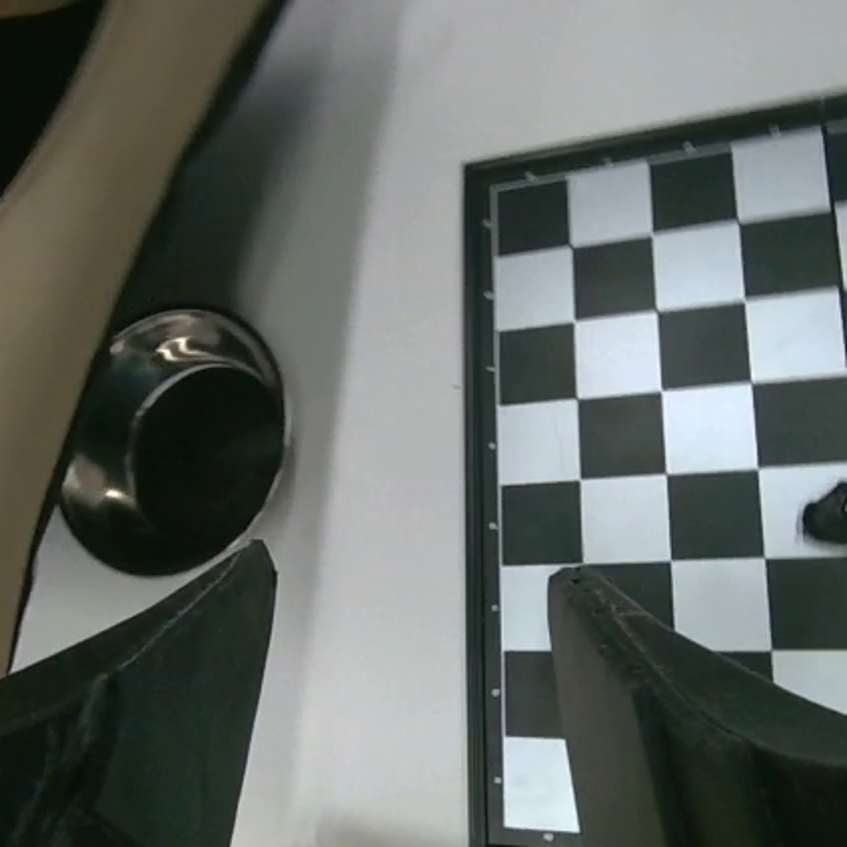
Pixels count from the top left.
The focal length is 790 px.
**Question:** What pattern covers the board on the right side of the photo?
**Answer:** Black and white checks

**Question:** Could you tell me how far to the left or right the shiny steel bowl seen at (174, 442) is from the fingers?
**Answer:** That's 0.133 m left.

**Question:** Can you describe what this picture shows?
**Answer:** Two dark gripper fingers reach over a white surface holding a shiny metal bowl on the left and a checkered board with a small black object on the right, while a blurry beige shape crosses the left edge.

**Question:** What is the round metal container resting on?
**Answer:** A white surface

